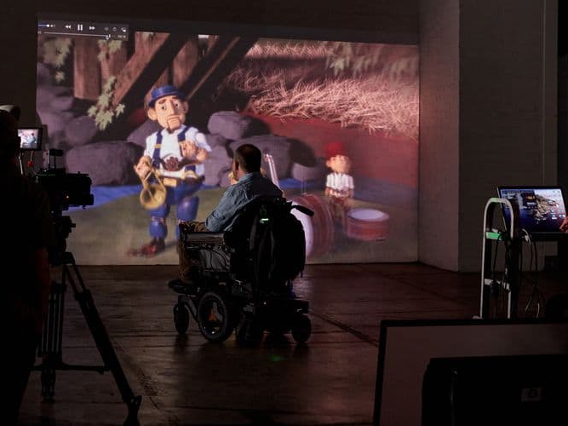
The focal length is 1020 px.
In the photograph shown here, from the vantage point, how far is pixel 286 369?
5.92 m

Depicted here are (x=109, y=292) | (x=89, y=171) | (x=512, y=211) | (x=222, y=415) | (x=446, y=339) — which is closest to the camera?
(x=446, y=339)

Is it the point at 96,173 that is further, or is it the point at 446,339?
the point at 96,173

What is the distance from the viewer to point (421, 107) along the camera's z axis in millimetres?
11933

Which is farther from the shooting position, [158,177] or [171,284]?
[158,177]

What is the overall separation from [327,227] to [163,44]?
2757 mm

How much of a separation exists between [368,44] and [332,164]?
1431 mm

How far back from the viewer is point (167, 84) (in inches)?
440

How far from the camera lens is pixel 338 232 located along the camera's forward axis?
1177 centimetres

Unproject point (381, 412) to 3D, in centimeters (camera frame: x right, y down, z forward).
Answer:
(32, 65, 333)

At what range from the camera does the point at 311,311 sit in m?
8.20

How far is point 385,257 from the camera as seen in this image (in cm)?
1196

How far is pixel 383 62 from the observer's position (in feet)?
38.7

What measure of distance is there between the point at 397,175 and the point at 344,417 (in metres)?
7.31

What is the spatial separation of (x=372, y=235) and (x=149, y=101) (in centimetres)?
300

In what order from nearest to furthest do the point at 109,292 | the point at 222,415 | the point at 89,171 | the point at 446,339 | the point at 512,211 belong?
1. the point at 446,339
2. the point at 222,415
3. the point at 512,211
4. the point at 109,292
5. the point at 89,171

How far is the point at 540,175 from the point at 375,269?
2119 millimetres

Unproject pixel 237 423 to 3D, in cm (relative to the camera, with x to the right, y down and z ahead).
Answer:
(-21, 96, 469)

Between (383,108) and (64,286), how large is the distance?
24.9 ft

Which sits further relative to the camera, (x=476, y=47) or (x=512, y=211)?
(x=476, y=47)

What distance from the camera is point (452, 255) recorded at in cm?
1131

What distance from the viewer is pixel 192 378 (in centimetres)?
562

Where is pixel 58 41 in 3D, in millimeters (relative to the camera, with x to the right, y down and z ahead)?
(-2387, -1816, 10782)
